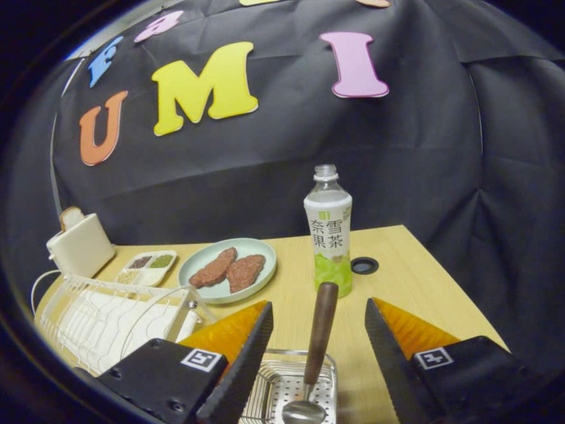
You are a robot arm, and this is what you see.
[request] Depth estimate for the spoon at pixel (314, 361), please.
[reply] 106 millimeters
[request] Who's closer to the camera, the small divided tray at pixel (148, 267) or the bottle at pixel (328, 231)?
[reply] the bottle
[request] Compare the depth of point (264, 275) and point (270, 192); which is closer to the camera?
[reply] point (264, 275)
[request] Please tell me the depth of point (480, 148) as seen from the camera.
[reply] 441 millimeters
[request] Could you estimate how far the plate at pixel (228, 269) is from the camera?
[reply] 384 millimeters
[request] How far apart are the small divided tray at pixel (148, 267) and the plate at pixel (228, 269) in real space, point to point?
[reply] 238 millimeters
[request] What's the depth to point (270, 227)?
[reply] 625 millimeters
